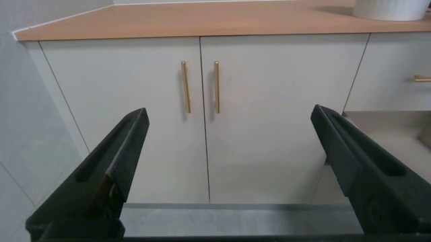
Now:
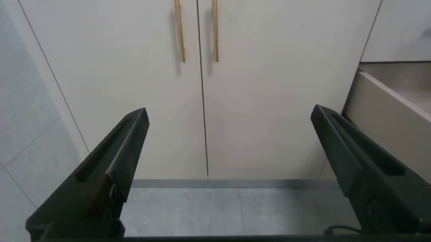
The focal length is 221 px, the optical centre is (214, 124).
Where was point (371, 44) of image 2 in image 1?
[353, 97]
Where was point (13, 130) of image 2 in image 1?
[40, 171]
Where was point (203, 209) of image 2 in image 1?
[205, 230]
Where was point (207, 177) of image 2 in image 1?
[208, 202]
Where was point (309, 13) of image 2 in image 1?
[298, 74]
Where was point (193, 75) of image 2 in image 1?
[197, 121]
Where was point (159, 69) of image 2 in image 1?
[167, 116]
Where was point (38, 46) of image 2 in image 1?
[61, 97]
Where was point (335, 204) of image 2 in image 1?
[325, 225]
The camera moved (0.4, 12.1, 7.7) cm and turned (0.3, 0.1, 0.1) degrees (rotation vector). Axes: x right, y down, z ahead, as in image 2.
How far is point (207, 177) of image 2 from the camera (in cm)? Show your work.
Match in image 1: (208, 202)
Lens distortion: small
Corrected for the turn = (208, 202) rotated by (-0.3, -0.1, -0.1) degrees = (208, 203)
Parallax in y = 203 - 177 = 26 px
Pixels from centre = 203 - 124 = 79 px
Depth = (focal length × move down - pixels from centre × move ahead) / parallax = (221 × 12.1 - 79 × 7.7) / 26 = (2674.1 - 608.3) / 26 = 2065.8 / 26 = 79.5 cm
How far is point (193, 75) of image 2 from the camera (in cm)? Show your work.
Match in image 1: (197, 121)
Lens distortion: small
Corrected for the turn = (197, 121) rotated by (-0.3, -0.1, -0.1) degrees = (197, 122)
Parallax in y = 122 - 75 = 47 px
Pixels from centre = 122 - 124 = -2 px
Depth = (focal length × move down - pixels from centre × move ahead) / parallax = (221 × 12.1 - (-2) × 7.7) / 47 = (2674.1 - (-15.4)) / 47 = 2689.5 / 47 = 57.2 cm
